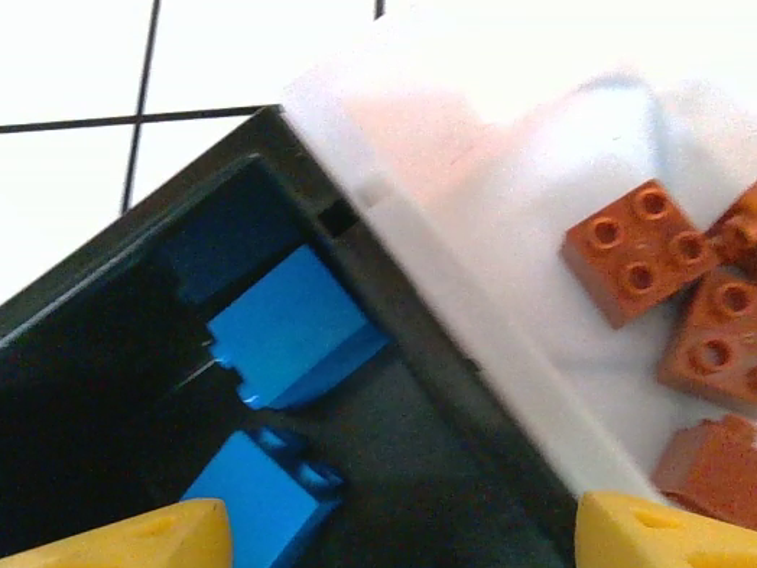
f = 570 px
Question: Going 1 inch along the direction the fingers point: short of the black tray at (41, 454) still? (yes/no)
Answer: Yes

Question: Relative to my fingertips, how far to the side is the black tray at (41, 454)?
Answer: Left by 9.4 centimeters

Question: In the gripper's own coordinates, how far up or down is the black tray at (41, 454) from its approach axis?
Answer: Down by 2.7 centimeters

